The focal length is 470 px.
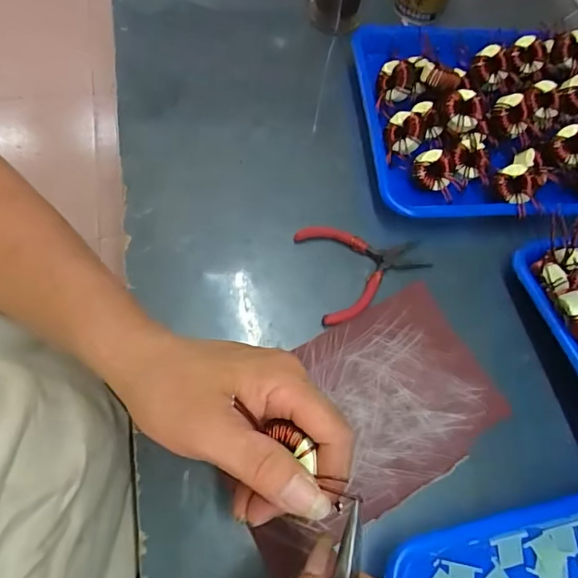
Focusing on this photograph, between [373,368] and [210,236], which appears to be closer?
[373,368]

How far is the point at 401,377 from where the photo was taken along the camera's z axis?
39.4 cm

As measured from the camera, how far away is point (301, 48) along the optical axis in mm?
544

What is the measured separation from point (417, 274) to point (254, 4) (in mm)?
466

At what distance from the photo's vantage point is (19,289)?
293 millimetres

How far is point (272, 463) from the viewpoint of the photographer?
0.220m

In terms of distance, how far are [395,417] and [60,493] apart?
0.248 m

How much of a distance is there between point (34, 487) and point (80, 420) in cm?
6.0

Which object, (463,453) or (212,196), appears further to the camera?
(212,196)

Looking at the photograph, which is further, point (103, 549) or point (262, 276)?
point (262, 276)

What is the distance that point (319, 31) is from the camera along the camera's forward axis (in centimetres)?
54.6

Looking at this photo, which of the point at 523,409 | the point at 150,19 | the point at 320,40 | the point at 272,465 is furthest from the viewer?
the point at 150,19

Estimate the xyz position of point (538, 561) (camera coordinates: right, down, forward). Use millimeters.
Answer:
(179, 195, 338)

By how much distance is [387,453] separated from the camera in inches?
14.45

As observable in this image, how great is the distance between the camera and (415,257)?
439 millimetres

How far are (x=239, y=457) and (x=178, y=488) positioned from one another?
0.488ft

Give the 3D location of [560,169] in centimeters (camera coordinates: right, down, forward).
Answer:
(27.9, -12.3, 48.6)

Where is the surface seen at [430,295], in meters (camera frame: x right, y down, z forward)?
(0.131, 0.006, 0.435)

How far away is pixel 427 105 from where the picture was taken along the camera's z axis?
19.17 inches

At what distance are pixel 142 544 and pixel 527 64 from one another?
584mm

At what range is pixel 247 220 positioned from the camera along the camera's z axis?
44.3 centimetres

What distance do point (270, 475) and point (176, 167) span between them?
329 mm

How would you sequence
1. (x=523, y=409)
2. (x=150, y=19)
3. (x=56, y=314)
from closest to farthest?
(x=56, y=314), (x=523, y=409), (x=150, y=19)
